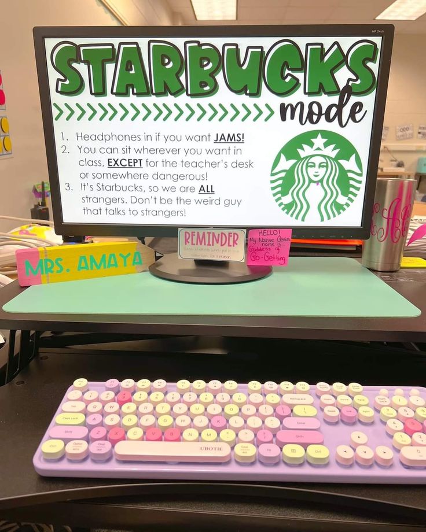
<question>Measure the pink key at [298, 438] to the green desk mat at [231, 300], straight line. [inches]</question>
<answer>9.5</answer>
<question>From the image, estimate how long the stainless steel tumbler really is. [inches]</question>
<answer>6.4</answer>
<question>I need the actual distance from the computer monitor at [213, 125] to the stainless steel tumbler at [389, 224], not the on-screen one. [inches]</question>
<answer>13.5</answer>
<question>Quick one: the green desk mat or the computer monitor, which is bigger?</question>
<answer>green desk mat</answer>
